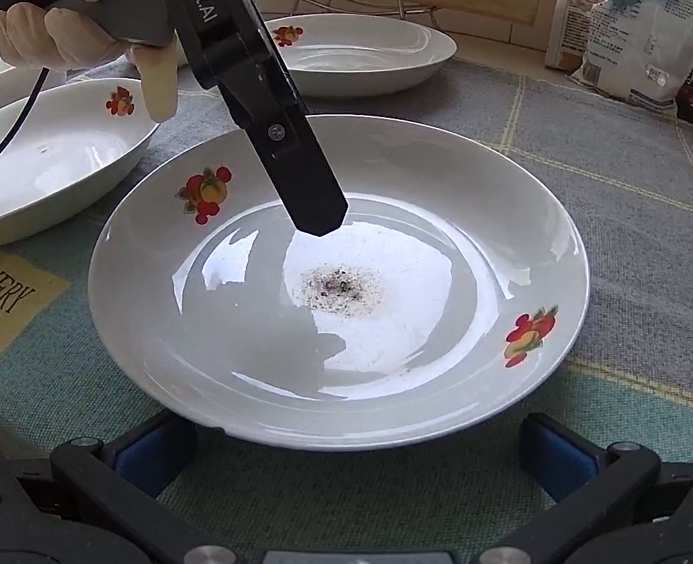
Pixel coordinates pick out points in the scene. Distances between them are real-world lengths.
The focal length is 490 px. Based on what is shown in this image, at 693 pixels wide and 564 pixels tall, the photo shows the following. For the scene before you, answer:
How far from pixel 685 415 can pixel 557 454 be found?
0.09 m

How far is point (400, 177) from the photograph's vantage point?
23.5 cm

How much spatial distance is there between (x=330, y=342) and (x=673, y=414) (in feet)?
0.43

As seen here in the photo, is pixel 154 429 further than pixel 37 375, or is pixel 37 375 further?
pixel 37 375

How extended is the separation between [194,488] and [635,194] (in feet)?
0.91

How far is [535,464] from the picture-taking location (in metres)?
0.12

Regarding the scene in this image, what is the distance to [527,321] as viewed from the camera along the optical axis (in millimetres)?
157

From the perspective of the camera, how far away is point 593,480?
7.2cm

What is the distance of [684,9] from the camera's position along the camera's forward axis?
0.31 metres

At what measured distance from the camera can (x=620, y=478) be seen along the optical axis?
0.07 meters

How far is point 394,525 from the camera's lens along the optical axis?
129 mm

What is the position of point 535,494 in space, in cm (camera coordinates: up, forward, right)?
(-6.4, 13.4, 5.7)

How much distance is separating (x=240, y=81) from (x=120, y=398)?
0.11 meters

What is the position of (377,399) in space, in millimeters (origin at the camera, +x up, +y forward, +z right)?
(-35, 147, 9)

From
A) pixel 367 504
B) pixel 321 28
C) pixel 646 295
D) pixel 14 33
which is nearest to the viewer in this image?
pixel 367 504

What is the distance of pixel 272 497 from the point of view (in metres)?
0.14

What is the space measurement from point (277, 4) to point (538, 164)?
44.2 cm

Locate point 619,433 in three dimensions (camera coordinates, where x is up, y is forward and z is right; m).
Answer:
(-0.052, 0.149, 0.094)

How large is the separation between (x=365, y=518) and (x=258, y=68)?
0.12 metres

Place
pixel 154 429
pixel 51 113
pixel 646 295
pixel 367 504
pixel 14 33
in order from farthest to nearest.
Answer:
pixel 51 113
pixel 646 295
pixel 14 33
pixel 367 504
pixel 154 429

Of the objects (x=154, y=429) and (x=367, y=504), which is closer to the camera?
(x=154, y=429)

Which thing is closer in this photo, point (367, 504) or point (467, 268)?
point (367, 504)

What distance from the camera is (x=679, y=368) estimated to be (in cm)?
16.8
